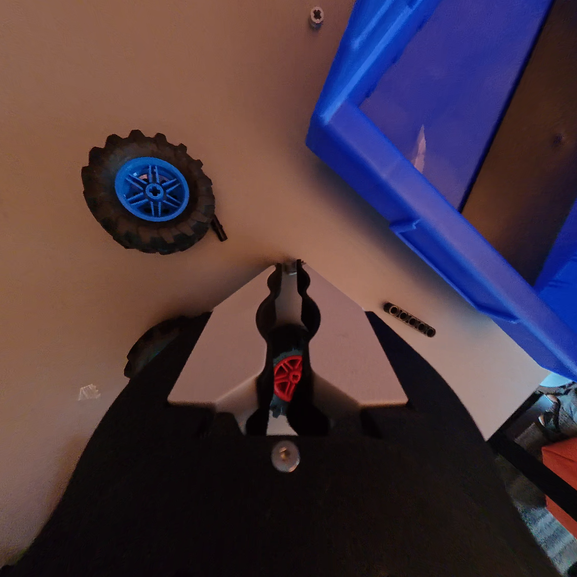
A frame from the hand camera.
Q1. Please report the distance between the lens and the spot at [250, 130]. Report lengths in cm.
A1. 14.1cm

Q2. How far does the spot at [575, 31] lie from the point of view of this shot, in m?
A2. 0.147m

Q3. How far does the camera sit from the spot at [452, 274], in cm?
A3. 13.1cm

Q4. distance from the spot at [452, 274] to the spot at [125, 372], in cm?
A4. 18.6cm

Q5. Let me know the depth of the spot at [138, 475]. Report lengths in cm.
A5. 4.6cm

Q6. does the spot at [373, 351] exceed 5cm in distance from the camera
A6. yes

